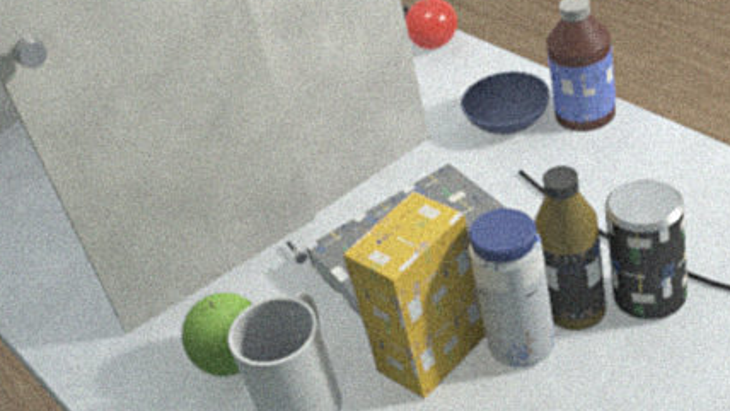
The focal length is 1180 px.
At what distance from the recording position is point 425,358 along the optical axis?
3.494 ft

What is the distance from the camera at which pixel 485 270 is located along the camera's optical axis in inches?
39.93

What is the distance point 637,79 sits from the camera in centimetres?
279.4

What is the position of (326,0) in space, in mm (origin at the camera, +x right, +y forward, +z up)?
(-39, 1185, 206)

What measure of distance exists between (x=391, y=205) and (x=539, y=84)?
245mm

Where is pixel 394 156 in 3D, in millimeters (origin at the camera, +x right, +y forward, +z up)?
(33, 1348, 56)

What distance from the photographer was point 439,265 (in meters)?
1.028

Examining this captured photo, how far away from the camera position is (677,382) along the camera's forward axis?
3.449ft

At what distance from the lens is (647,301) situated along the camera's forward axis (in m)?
1.087

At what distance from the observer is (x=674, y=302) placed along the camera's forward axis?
1.094 metres

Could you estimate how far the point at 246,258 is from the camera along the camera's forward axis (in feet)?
4.166

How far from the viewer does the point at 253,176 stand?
1.220 m

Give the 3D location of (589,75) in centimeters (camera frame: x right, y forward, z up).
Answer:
(23.7, 127.4, 13.8)
